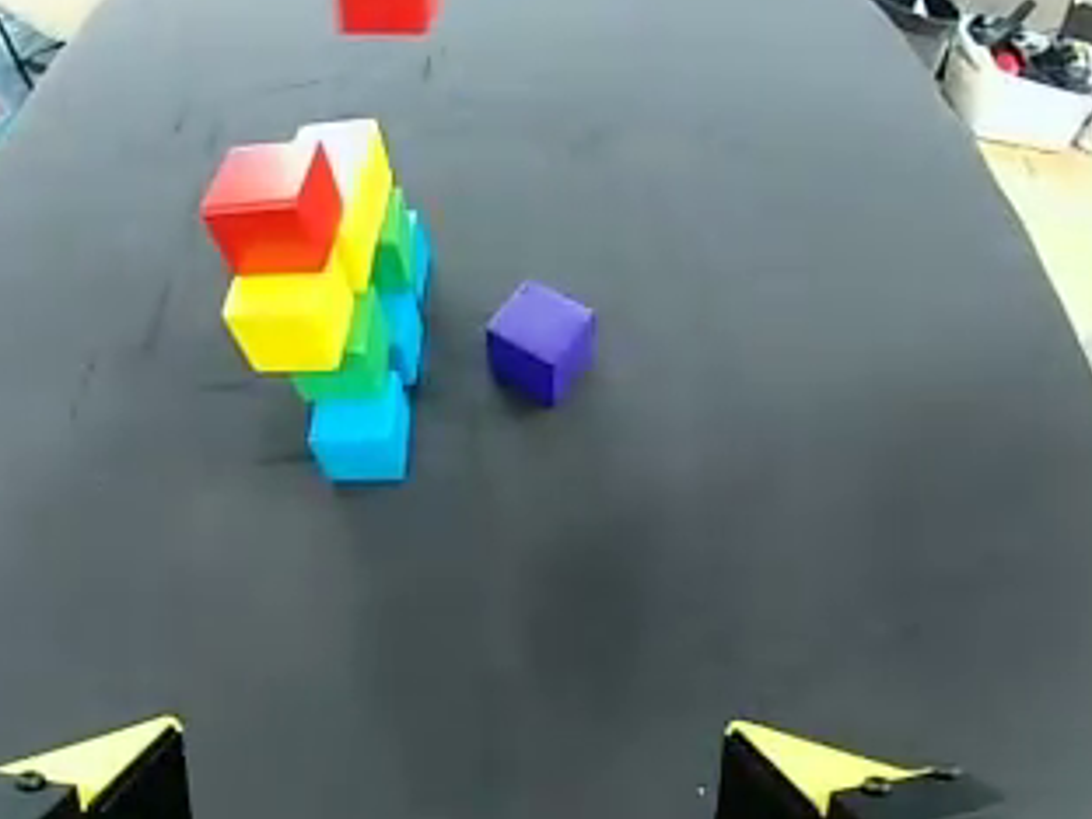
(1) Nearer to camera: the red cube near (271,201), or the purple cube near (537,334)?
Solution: The nearer to the camera, of the red cube near (271,201) and the purple cube near (537,334), is the red cube.
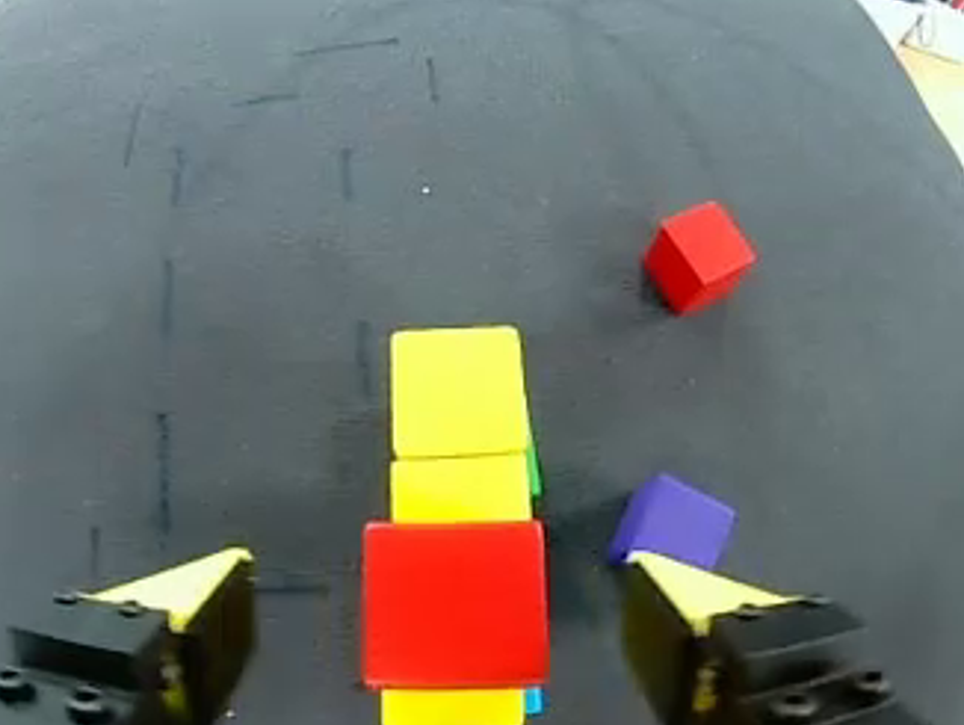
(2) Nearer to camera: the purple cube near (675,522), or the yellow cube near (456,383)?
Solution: The nearer to the camera, of the purple cube near (675,522) and the yellow cube near (456,383), is the yellow cube.
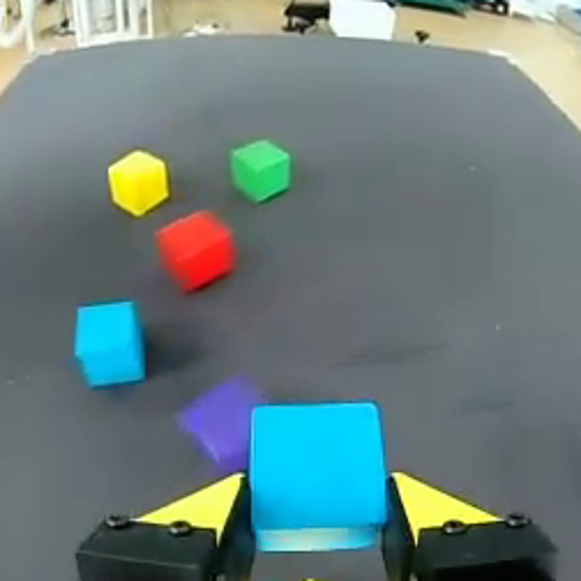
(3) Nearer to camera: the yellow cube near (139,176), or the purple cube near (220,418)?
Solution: The nearer to the camera, of the yellow cube near (139,176) and the purple cube near (220,418), is the purple cube.
